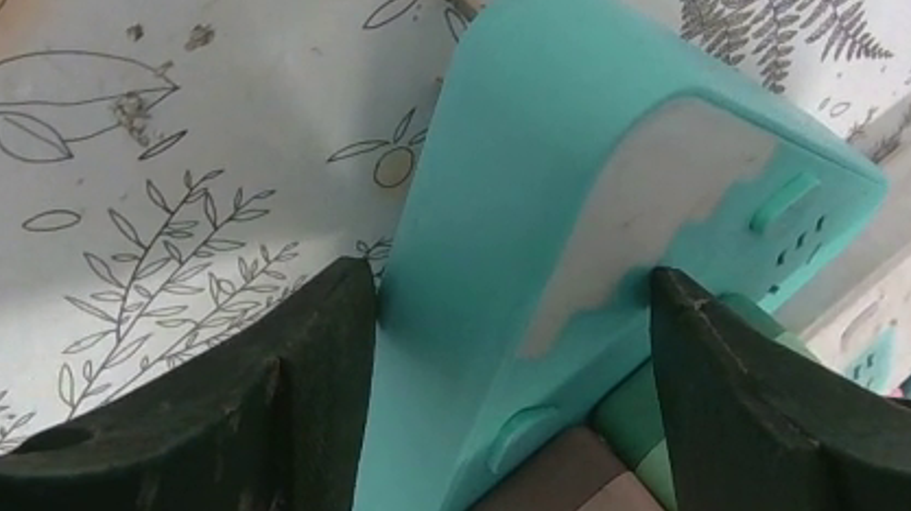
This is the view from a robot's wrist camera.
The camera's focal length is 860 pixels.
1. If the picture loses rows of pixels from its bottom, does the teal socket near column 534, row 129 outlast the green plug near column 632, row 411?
yes
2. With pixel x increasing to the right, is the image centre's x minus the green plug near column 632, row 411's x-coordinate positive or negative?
negative
